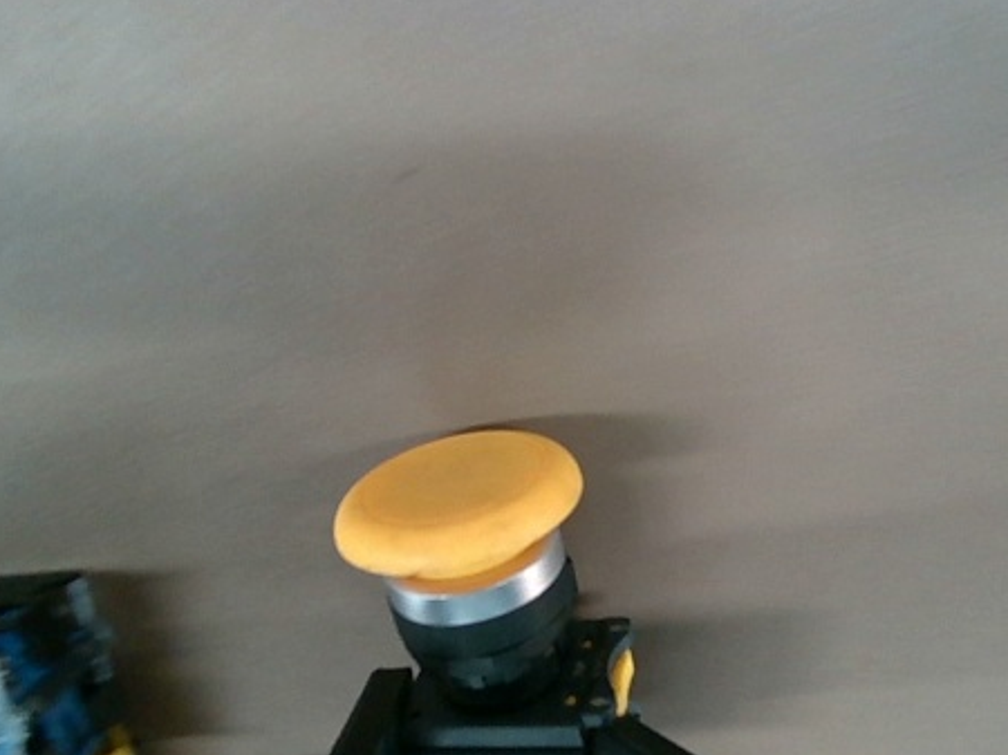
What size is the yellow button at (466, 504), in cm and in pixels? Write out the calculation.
True size ≈ 3.8 cm
Edges: (336, 541), (579, 473)
Apparent size = √((579 − 336)² + (541 − 473)²) = 252 px
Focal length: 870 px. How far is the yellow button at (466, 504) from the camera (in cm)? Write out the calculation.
Distance = focal length × true size / apparent size = 870 × 3.8 / 252 = 13.1 cm
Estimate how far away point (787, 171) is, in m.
0.14
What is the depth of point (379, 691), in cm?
15.0
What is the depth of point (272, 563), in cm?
16.5
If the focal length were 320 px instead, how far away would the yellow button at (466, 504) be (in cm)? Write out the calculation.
Distance = focal length × true size / apparent size = 320 × 3.8 / 252 = 4.8 cm
